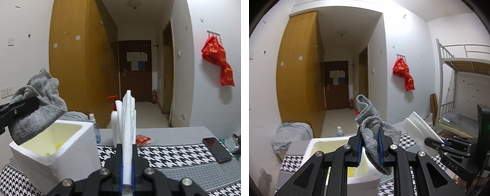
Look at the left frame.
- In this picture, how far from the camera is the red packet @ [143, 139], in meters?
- 0.450 m
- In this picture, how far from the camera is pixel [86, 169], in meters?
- 0.248 m
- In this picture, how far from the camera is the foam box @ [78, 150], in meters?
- 0.228 m
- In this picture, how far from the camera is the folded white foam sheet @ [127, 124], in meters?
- 0.113 m
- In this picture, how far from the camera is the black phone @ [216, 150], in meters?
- 0.332 m
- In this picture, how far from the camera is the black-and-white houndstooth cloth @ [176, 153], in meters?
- 0.377 m
